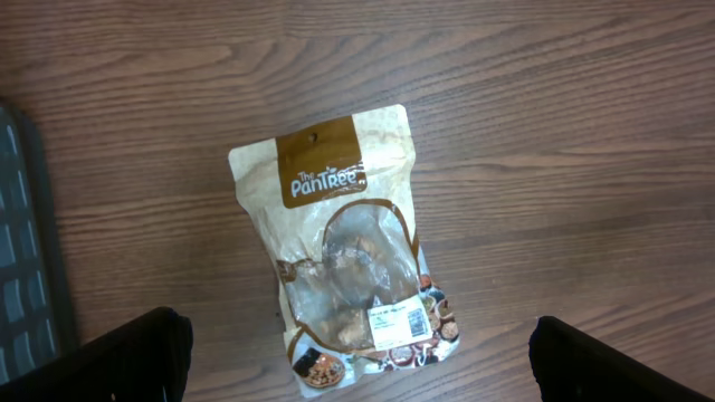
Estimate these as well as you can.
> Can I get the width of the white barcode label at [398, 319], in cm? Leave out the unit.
4.8
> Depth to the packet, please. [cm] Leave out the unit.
29.1
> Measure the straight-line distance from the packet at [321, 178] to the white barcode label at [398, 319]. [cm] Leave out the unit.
13.3
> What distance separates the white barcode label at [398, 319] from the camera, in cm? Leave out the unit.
30.1
